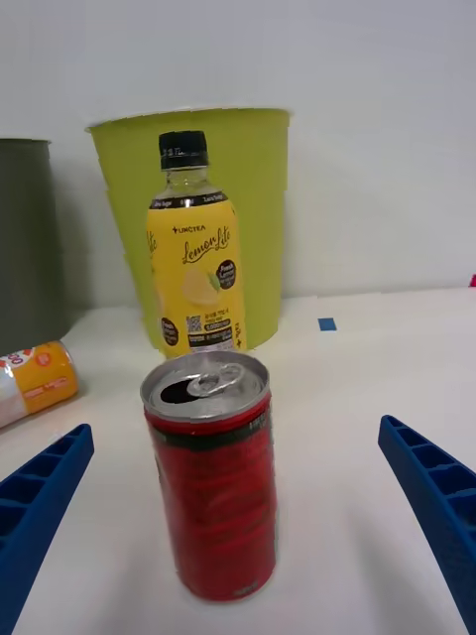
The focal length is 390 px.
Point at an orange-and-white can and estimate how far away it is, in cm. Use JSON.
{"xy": [31, 382], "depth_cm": 31.0}
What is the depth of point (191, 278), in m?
0.25
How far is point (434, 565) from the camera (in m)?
0.19
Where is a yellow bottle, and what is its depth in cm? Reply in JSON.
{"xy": [193, 269], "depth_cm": 24.9}
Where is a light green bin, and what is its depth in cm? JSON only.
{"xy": [249, 209], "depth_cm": 35.8}
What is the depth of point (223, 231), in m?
0.25
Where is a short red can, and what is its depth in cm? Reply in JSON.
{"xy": [211, 476], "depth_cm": 14.4}
